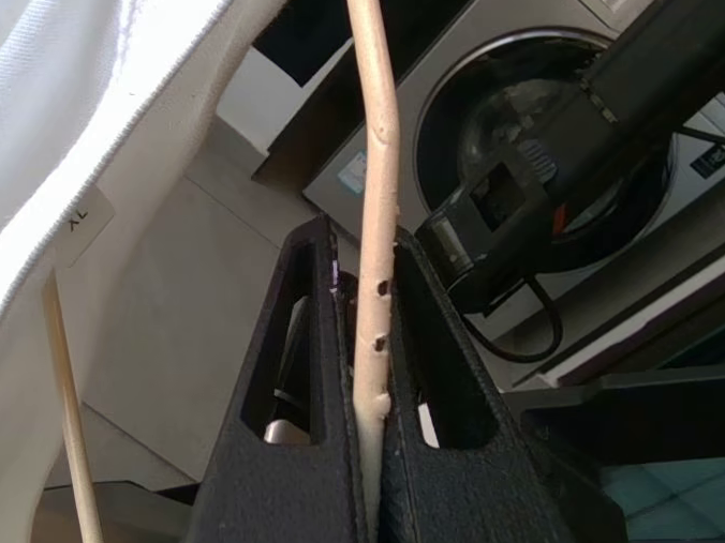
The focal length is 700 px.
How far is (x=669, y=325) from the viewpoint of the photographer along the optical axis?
1.470m

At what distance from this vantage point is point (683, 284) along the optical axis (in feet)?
4.689

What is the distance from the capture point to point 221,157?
57.96 inches

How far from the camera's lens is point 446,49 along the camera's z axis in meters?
1.338

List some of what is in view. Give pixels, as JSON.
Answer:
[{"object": "washing machine", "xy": [489, 102]}]

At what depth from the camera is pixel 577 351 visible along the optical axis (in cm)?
158.0

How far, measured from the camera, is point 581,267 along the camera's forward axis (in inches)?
53.87

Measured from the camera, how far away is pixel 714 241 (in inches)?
55.43
